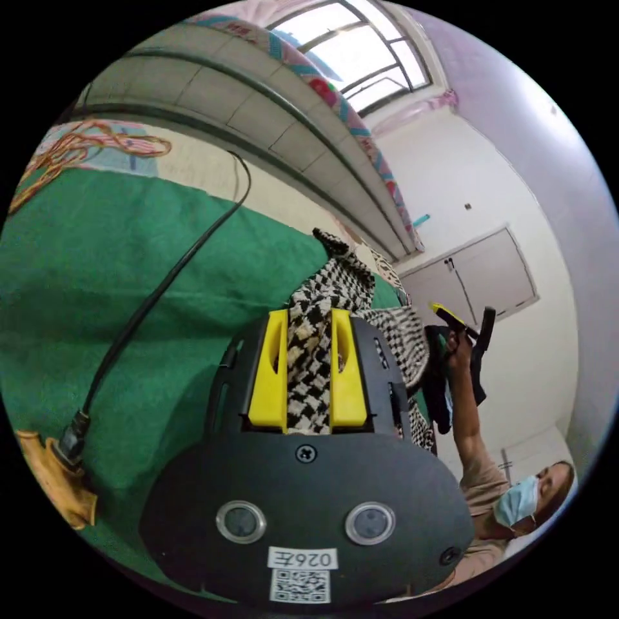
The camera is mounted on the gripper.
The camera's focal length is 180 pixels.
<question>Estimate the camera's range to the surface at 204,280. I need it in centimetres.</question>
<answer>18.1</answer>
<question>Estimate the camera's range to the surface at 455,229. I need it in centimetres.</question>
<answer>204.8</answer>
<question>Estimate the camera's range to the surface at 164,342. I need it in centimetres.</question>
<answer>14.4</answer>
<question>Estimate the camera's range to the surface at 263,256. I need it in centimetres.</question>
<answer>26.5</answer>
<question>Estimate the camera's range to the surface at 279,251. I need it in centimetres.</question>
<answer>29.8</answer>
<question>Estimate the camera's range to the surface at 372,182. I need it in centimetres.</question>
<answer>101.3</answer>
